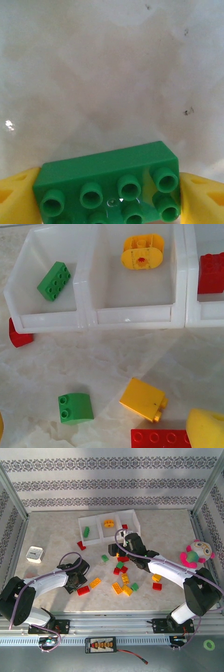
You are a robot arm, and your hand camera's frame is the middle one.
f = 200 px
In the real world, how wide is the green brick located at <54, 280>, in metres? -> 0.036 metres
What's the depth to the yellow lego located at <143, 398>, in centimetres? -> 20.4 centimetres
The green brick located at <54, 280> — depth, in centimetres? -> 33.0 centimetres
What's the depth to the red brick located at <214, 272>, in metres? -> 0.233 metres
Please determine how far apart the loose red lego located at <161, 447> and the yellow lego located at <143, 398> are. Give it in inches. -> 1.9 inches
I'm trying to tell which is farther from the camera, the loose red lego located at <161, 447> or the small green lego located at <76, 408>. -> the small green lego
